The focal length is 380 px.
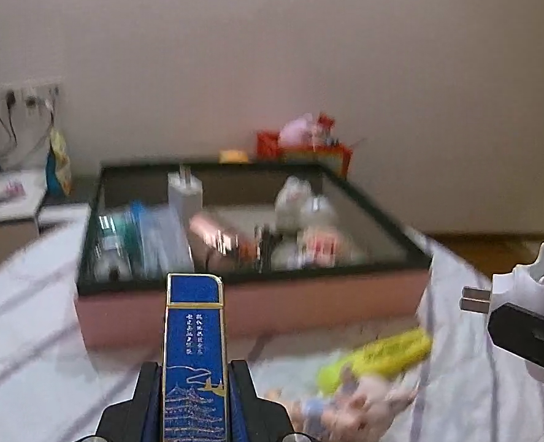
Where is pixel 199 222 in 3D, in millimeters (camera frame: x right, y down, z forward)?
(-63, 1, 322)

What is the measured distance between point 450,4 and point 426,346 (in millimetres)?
1856

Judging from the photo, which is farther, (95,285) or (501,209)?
(501,209)

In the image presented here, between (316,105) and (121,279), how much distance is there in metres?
1.405

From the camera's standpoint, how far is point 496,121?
187.5 cm

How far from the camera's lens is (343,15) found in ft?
4.461

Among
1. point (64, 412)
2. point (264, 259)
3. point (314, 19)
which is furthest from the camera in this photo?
point (314, 19)

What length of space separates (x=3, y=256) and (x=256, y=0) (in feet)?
4.072

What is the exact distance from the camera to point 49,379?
0.629 ft

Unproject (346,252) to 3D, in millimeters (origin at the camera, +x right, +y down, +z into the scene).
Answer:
(69, 28, 343)

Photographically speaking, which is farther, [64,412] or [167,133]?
[167,133]

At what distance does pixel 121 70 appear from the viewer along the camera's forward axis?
117.9 centimetres

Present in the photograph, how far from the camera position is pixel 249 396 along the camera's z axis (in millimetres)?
89

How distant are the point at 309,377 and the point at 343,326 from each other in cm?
6.3

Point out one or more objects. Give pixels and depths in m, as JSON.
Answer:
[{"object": "pink box", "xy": [248, 308], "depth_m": 0.252}, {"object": "yellow highlighter", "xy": [377, 360], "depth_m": 0.242}, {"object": "slim blue case", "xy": [194, 393], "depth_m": 0.093}, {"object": "bed", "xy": [27, 381], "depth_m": 0.185}, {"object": "pig doll", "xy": [352, 406], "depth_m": 0.174}]

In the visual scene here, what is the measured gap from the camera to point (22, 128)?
3.651 ft

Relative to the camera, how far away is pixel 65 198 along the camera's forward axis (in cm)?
109.4

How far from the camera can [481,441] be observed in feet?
0.643
